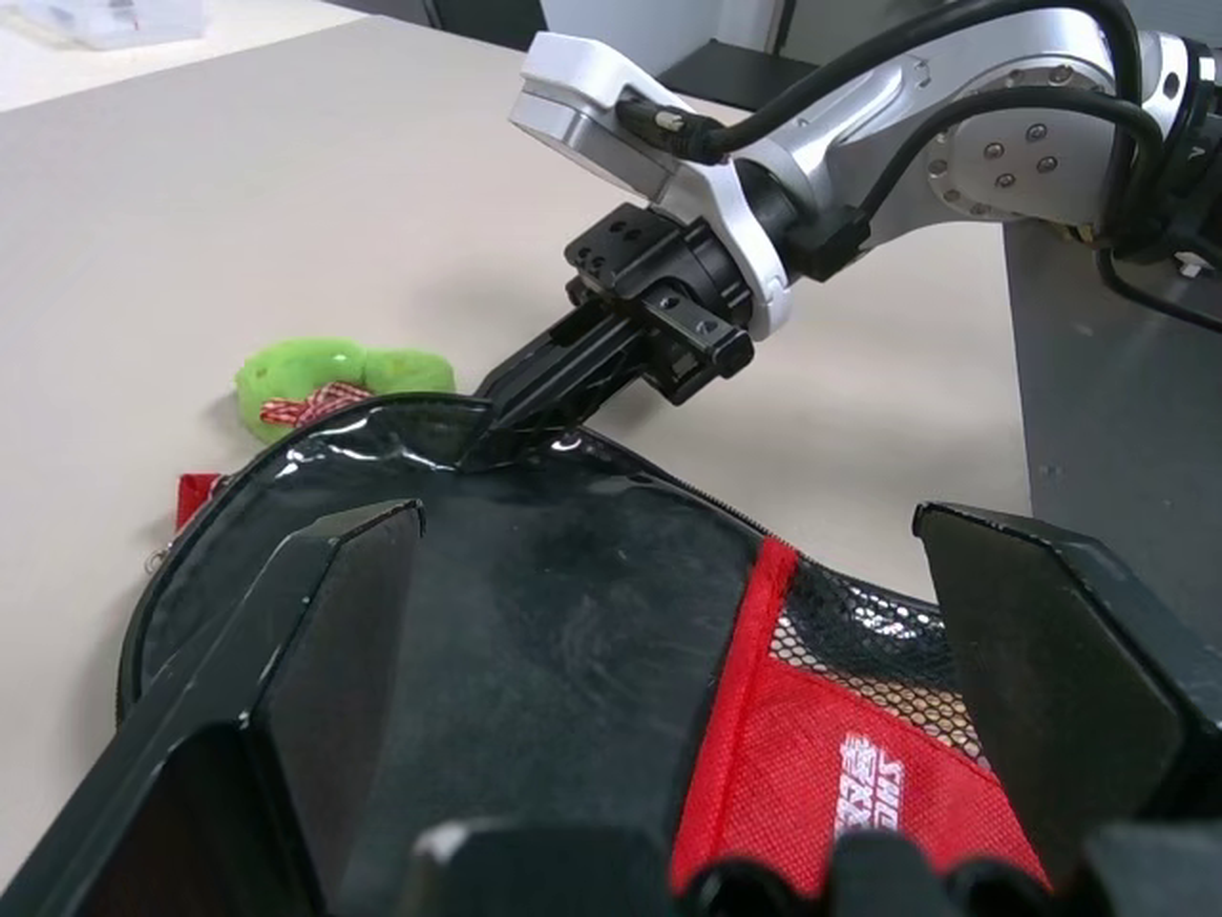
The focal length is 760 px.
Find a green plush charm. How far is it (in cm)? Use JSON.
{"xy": [298, 381], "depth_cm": 27.4}
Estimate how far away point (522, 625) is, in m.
0.219
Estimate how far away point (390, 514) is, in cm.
9.3
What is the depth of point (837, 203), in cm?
24.2
